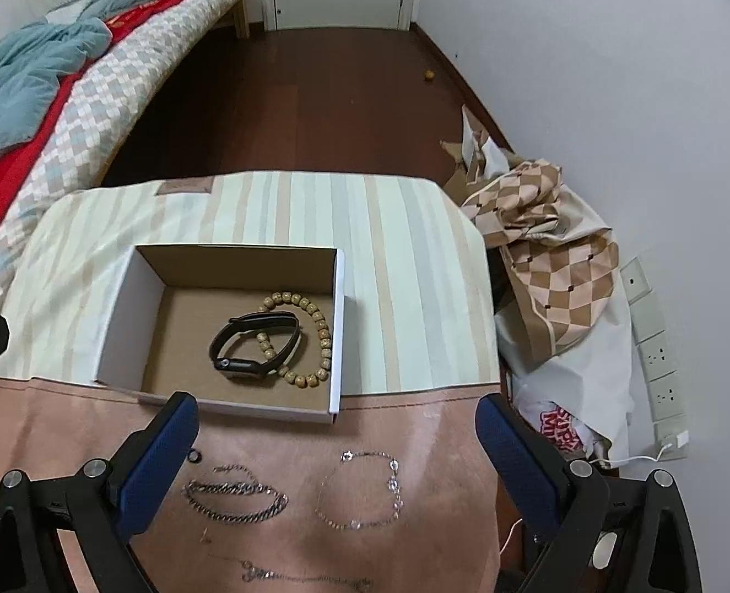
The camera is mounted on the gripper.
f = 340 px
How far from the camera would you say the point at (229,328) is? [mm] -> 258 mm.
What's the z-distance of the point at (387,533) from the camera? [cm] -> Roughly 21.8 cm.
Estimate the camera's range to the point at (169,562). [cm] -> I'd say 18.0 cm.
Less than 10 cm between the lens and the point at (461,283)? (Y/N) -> N.
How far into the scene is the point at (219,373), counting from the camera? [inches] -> Somewhere near 10.4 in.
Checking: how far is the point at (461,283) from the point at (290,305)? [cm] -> Somewhere around 16.4 cm.
